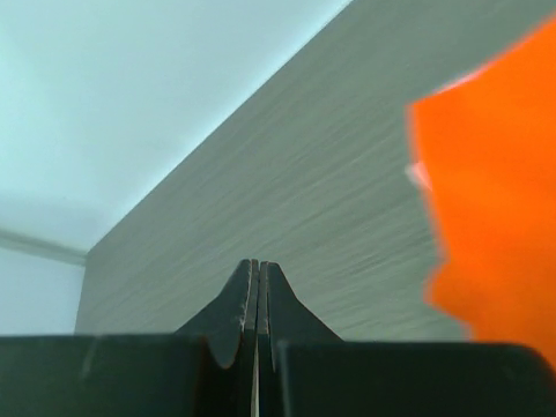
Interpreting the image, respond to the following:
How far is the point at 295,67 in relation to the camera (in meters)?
0.536

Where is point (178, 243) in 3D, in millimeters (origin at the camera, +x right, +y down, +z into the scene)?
(-143, 50, 646)

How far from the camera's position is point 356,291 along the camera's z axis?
0.357 m

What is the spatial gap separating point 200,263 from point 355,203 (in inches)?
10.15

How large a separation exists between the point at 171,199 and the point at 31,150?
0.239 meters

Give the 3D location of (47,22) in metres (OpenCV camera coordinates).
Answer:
(-0.268, -0.216, 0.520)

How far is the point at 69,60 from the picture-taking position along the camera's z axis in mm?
567

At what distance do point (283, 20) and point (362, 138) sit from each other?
0.701ft

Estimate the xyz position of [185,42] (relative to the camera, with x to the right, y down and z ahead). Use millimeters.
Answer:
(-113, -203, 554)

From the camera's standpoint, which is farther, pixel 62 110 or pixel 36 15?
pixel 62 110

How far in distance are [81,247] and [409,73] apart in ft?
2.823

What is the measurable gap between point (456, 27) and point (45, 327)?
3.155 ft

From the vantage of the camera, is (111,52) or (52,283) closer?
(111,52)

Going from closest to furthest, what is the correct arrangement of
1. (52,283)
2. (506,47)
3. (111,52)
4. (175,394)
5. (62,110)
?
1. (175,394)
2. (506,47)
3. (111,52)
4. (62,110)
5. (52,283)

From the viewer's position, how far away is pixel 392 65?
1.326ft

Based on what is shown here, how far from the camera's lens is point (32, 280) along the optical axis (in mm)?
980

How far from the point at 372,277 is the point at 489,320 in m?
0.099

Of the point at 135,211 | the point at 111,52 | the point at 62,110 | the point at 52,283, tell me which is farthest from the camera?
the point at 52,283

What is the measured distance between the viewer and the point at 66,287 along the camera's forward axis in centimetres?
101.9

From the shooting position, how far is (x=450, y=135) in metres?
0.324

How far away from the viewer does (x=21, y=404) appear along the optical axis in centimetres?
3.1

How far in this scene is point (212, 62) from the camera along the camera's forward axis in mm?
582

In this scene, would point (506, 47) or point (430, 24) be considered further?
point (430, 24)
